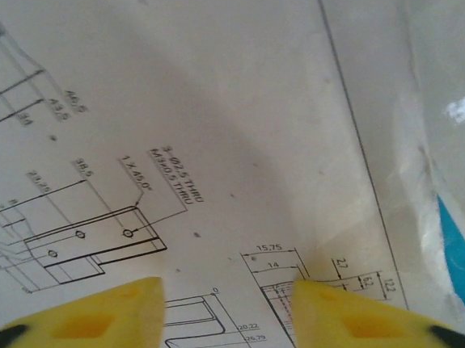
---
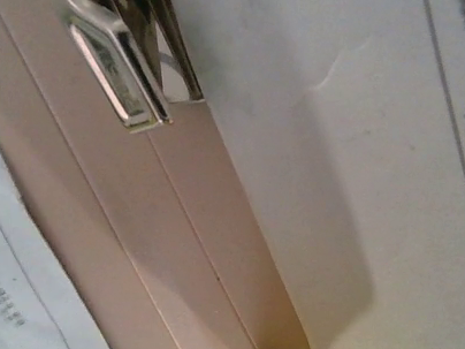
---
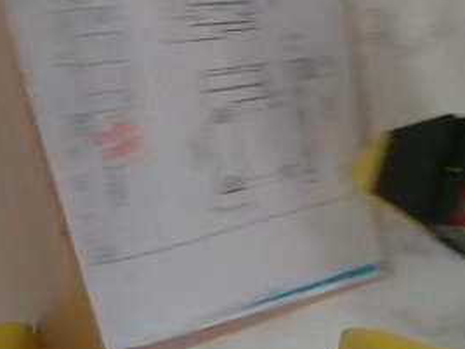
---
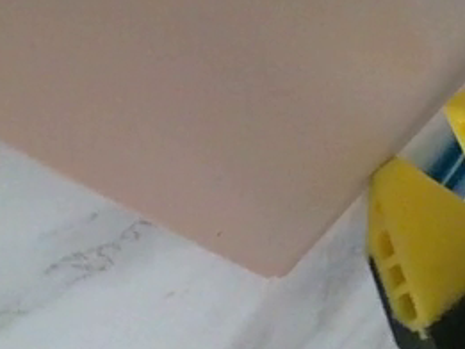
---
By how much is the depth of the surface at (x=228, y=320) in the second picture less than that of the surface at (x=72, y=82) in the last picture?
3.4 centimetres
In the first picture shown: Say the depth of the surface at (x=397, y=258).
7.9 centimetres
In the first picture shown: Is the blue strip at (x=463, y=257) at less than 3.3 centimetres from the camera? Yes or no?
No
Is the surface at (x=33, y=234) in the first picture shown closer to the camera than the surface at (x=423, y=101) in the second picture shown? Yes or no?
No
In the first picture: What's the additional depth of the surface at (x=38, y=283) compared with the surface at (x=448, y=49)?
5.9 centimetres
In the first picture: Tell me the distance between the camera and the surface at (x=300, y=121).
6.2 centimetres
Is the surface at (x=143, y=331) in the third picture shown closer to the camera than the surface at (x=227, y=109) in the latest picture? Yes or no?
No
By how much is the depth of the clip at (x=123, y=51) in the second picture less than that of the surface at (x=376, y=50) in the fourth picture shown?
14.4 centimetres
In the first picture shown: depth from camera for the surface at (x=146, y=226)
8.6 centimetres
